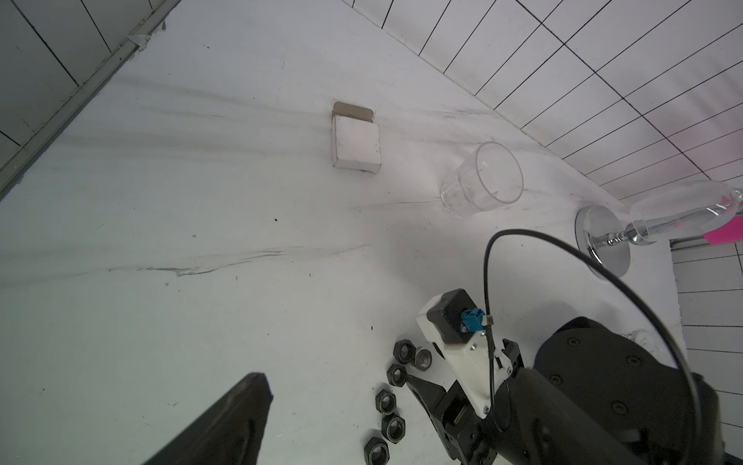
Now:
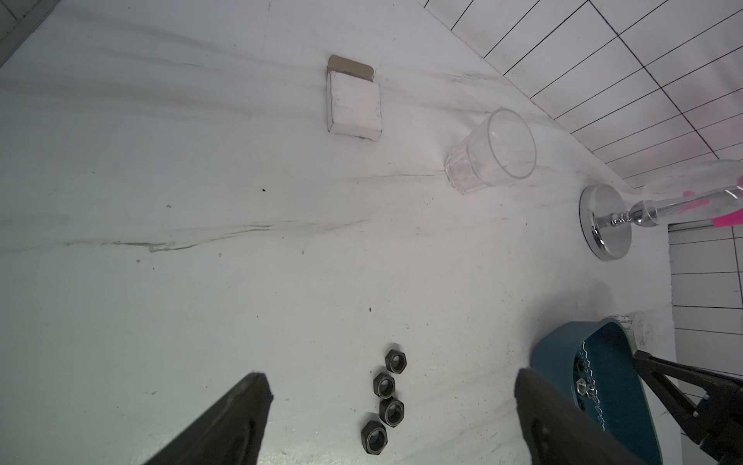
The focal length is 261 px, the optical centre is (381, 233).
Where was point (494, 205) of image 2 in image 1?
[489, 228]
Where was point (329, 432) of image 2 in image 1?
[334, 447]
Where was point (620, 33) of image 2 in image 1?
[597, 70]
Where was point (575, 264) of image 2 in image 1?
[574, 283]
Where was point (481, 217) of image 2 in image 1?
[477, 240]
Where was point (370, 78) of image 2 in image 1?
[370, 119]
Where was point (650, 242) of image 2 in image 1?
[652, 261]
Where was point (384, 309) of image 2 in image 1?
[385, 327]
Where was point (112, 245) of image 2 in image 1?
[146, 270]
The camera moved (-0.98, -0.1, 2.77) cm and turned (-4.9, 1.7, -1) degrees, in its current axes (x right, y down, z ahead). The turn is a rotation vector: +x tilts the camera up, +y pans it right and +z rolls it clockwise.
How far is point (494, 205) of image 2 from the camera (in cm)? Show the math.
In image 1: (489, 228)
Lens distortion: small
Corrected for the turn = (489, 228) rotated by (4.9, -1.7, 1) degrees = (481, 208)
Disparity in x = 481 - 494 = -13 px
Pixels from centre = 481 - 381 = 100 px
Depth = (focal length * move right - pixels from centre * move ahead) / disparity = (261 * (-0.98) - 100 * 2.77) / (-13) = (-255.78 - 277) / (-13) = -532.78 / (-13) = 41.0 cm
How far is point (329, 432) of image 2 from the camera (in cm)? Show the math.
In image 1: (334, 447)
Lens distortion: small, but non-square pixels can throw off triangulation
Depth by eye: about 25.5 cm
